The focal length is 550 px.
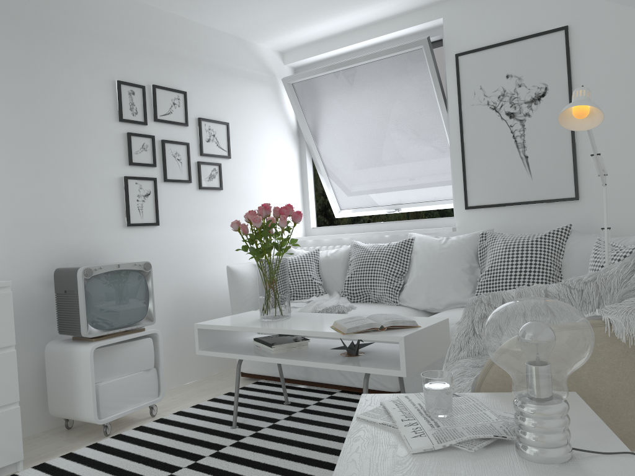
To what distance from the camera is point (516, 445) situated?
979mm

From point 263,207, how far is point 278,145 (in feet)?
6.32

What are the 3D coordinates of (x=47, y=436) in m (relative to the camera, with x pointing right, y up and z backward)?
(-1.37, -1.01, -2.79)

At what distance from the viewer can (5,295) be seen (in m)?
2.33

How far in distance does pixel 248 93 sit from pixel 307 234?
4.22 ft

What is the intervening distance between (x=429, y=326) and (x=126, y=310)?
1567mm

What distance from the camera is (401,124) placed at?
425 centimetres

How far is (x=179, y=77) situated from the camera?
12.2ft

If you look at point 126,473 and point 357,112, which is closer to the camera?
point 126,473

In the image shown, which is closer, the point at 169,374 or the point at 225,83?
the point at 169,374

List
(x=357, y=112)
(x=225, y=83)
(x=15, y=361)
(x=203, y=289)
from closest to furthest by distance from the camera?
(x=15, y=361) < (x=203, y=289) < (x=225, y=83) < (x=357, y=112)

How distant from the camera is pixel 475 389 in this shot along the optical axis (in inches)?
56.6

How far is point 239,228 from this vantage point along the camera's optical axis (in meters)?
2.82

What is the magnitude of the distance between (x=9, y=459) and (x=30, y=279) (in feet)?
3.01

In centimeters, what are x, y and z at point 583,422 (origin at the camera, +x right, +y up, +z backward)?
(54, -37, -111)

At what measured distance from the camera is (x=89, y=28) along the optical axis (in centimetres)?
320

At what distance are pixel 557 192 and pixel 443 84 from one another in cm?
541

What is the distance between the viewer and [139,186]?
3414mm

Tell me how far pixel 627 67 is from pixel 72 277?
3275 millimetres

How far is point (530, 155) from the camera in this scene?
3.53 m

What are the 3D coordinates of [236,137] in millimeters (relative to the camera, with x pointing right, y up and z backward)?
(-611, 761, -4153)

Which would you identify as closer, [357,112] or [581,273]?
[581,273]

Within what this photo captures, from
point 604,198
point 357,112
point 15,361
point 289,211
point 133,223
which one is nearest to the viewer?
point 604,198
